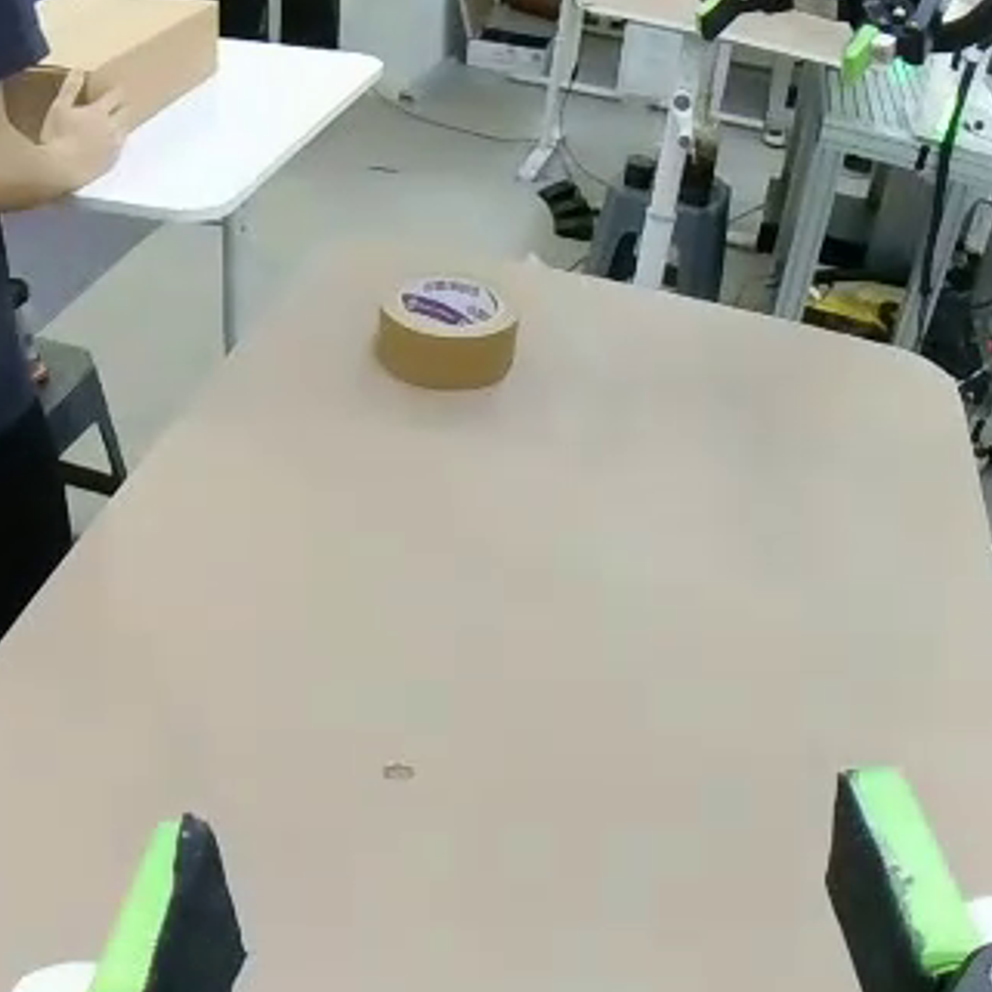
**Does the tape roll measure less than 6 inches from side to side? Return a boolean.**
True

